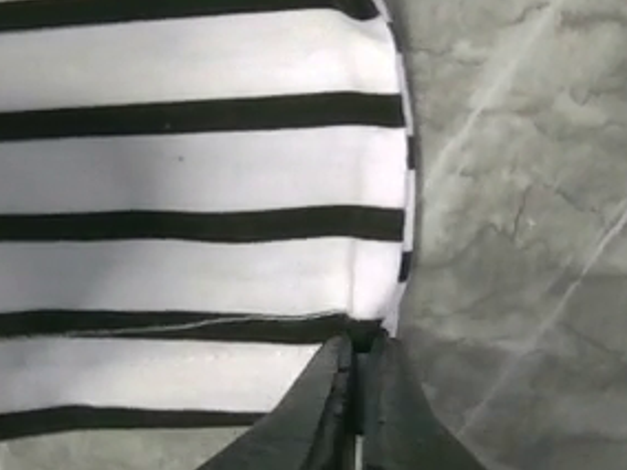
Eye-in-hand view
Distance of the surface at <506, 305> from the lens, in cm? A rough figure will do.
14 cm
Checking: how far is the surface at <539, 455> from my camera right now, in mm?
146 mm
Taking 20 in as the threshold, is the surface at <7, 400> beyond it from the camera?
no
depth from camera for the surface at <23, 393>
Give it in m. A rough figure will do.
0.17 m
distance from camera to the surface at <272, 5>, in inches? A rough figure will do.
5 in
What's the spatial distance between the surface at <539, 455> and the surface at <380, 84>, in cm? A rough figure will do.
7 cm
